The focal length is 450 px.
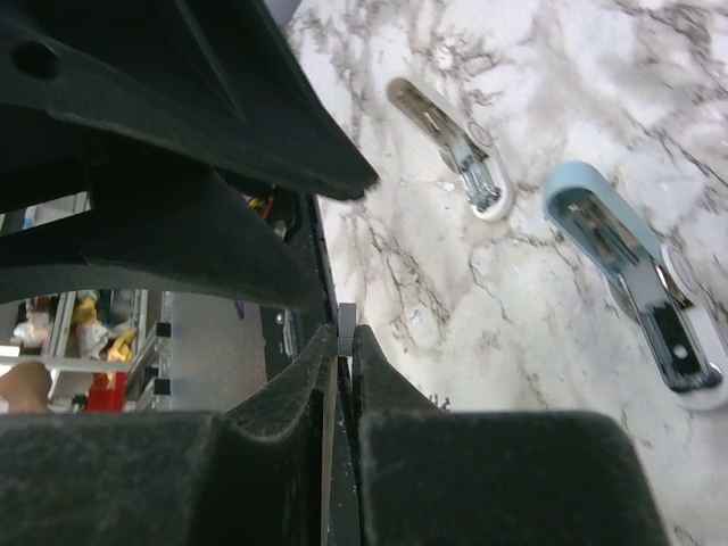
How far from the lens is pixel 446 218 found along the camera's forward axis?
316 millimetres

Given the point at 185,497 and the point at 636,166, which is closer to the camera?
the point at 185,497

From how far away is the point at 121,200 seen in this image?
16.6cm

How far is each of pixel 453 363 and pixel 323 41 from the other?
0.44 metres

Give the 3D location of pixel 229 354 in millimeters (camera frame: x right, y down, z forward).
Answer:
(-187, 105, 601)

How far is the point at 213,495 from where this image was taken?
0.111ft

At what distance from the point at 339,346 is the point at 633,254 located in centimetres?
13.3

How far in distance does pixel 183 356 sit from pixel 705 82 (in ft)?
2.53

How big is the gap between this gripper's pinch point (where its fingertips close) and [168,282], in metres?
0.07

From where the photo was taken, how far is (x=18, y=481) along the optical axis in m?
0.03

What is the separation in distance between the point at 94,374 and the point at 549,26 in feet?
7.08

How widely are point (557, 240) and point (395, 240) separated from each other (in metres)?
0.14

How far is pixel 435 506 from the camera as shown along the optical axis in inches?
1.14

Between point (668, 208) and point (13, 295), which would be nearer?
point (13, 295)

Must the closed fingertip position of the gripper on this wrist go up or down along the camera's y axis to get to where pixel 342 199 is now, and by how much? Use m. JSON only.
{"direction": "up", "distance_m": 0.040}

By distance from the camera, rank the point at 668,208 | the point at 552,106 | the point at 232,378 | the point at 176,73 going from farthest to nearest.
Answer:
the point at 232,378
the point at 552,106
the point at 668,208
the point at 176,73

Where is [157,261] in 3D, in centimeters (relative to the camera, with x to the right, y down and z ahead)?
(-7.4, -0.5, 15.6)

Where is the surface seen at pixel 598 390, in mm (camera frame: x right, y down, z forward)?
(111, 55, 213)

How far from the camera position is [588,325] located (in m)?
0.22

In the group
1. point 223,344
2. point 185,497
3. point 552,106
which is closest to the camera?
point 185,497

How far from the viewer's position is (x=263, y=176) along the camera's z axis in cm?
11.5

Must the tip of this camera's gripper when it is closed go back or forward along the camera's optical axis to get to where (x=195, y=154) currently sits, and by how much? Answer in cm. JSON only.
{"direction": "back", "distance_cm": 3.8}

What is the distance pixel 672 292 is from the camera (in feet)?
0.59

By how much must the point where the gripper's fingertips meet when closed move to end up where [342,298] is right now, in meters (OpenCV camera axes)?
(-0.017, 0.001, 0.257)

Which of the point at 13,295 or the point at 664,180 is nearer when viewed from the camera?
the point at 13,295

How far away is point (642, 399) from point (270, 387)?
181 millimetres

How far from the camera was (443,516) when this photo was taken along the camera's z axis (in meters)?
0.03
